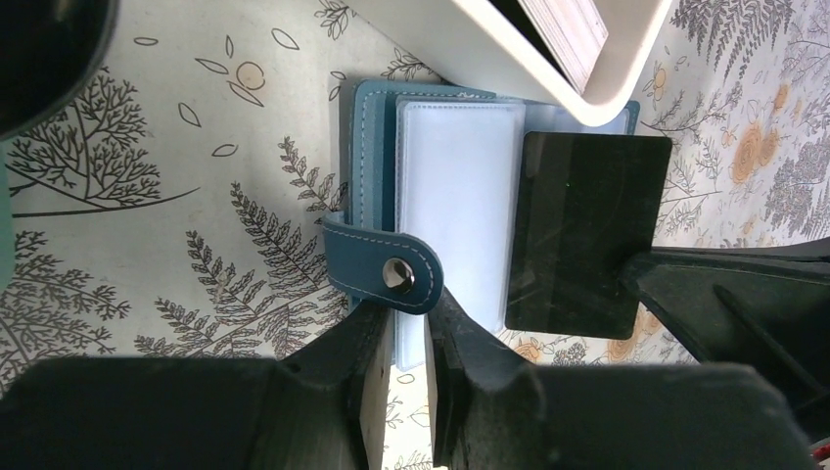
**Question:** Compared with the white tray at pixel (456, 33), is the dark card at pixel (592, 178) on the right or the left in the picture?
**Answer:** right

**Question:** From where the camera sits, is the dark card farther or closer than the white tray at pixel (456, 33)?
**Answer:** farther

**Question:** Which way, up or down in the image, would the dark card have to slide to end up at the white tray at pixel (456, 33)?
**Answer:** up

